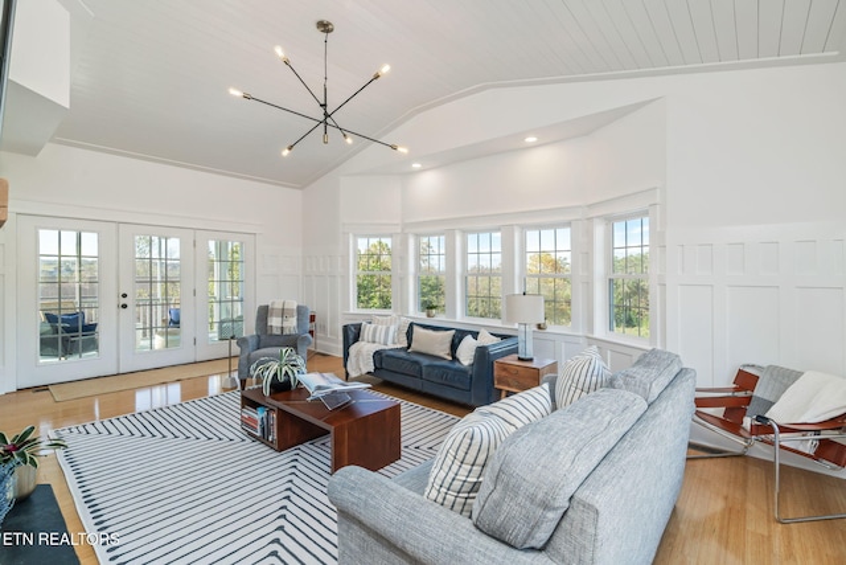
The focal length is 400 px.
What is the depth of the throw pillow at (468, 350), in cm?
417.6
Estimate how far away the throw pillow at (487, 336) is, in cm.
427.7
